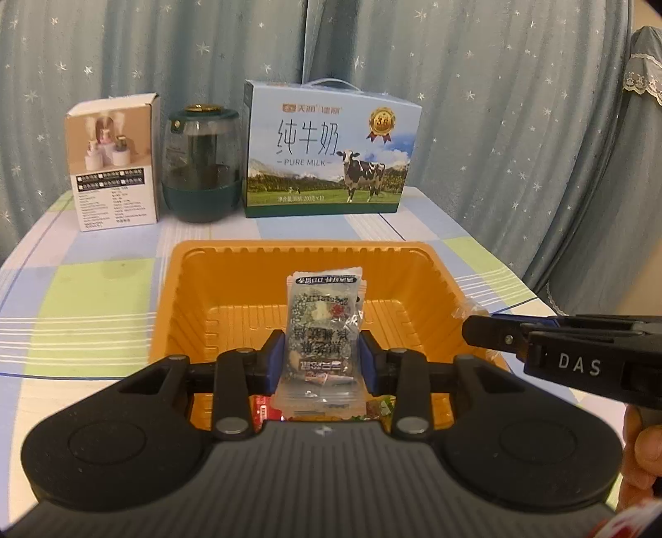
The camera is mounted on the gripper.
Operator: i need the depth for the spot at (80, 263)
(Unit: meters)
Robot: 0.317 meters
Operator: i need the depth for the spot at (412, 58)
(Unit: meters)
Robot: 0.570 meters
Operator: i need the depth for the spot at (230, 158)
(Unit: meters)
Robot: 0.402 meters
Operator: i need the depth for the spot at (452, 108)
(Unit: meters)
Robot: 0.673 meters
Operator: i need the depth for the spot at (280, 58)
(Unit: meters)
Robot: 0.463 meters
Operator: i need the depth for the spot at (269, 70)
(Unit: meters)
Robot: 0.469 meters
